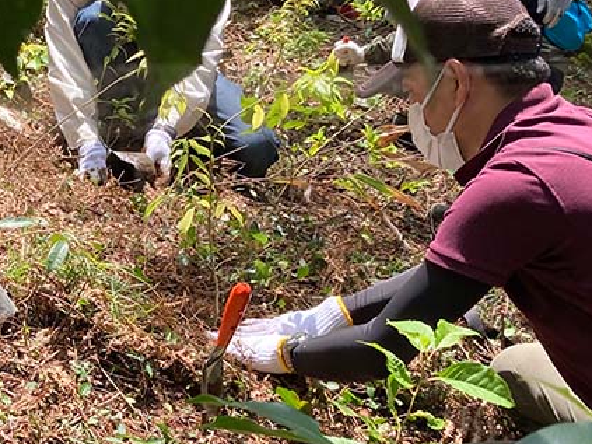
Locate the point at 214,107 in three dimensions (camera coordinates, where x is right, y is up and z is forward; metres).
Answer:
(-0.28, 0.40, 3.70)

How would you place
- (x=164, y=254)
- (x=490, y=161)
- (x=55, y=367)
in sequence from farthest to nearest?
(x=164, y=254)
(x=55, y=367)
(x=490, y=161)

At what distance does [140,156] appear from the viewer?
3.39 meters

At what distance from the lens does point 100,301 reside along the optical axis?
2511mm

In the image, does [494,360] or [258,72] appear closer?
[494,360]

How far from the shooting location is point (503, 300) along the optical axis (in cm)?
309

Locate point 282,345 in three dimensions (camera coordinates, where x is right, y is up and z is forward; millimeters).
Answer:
(-31, -276, 2351)

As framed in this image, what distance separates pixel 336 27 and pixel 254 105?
2.90 metres

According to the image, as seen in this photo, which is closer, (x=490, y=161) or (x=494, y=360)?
(x=490, y=161)

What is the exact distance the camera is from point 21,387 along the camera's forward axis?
7.36ft

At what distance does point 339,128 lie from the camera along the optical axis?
156 inches

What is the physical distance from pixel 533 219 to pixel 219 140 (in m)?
1.66

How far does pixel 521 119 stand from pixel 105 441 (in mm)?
1048

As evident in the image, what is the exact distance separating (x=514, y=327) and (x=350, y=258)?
52cm

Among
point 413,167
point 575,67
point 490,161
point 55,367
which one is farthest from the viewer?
point 575,67

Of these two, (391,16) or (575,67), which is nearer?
(391,16)

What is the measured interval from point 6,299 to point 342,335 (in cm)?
80

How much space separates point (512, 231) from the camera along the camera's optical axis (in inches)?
69.2

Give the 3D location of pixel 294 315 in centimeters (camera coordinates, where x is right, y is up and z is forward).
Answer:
(0, -23, 253)

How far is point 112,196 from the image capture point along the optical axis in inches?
127

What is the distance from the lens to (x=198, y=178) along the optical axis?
3283mm

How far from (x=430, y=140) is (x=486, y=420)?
808 millimetres

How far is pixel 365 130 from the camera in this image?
3313mm
